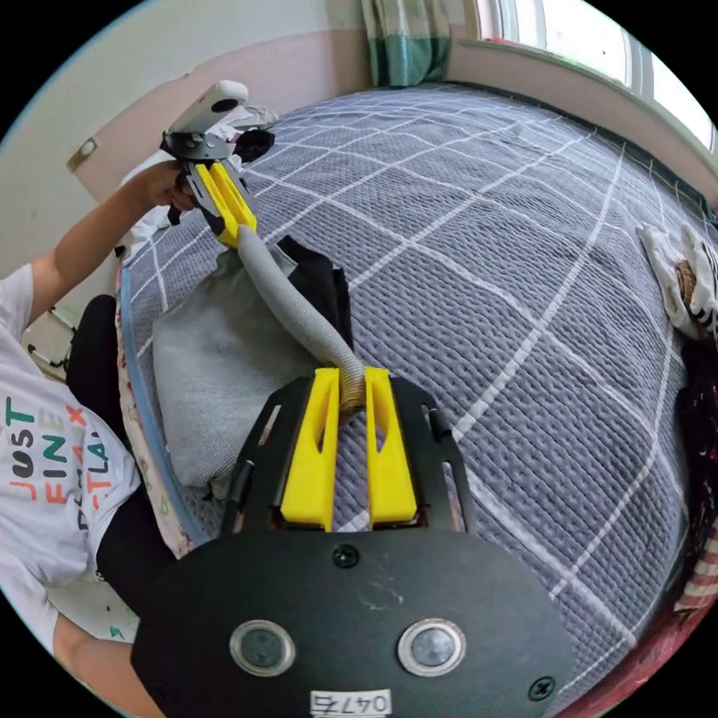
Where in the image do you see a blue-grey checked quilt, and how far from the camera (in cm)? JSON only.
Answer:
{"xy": [531, 240], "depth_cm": 24.8}

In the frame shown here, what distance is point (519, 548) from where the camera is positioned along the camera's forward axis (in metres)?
0.128

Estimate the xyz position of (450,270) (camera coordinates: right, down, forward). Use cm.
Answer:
(10.3, -10.2, 25.0)

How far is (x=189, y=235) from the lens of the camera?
40.9 centimetres

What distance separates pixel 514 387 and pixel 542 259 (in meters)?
0.185

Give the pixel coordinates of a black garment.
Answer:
(320,281)

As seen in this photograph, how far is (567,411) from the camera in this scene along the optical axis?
164 mm

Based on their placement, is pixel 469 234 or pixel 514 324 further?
pixel 469 234

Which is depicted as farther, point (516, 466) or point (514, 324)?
point (514, 324)

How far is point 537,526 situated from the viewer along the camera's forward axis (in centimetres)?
13.3

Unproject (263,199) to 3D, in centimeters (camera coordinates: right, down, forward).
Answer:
(-19.2, -32.2, 40.0)

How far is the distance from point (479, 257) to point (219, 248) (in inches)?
16.11

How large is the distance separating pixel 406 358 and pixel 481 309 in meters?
0.095

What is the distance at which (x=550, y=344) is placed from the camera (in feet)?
0.633

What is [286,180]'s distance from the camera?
0.419m

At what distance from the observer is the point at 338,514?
0.560 feet

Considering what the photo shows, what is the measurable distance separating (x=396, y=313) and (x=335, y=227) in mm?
180

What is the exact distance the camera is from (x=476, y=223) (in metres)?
0.274

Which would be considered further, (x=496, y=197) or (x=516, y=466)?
(x=496, y=197)

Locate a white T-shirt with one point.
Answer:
(29, 470)

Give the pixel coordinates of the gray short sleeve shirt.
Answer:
(216, 359)
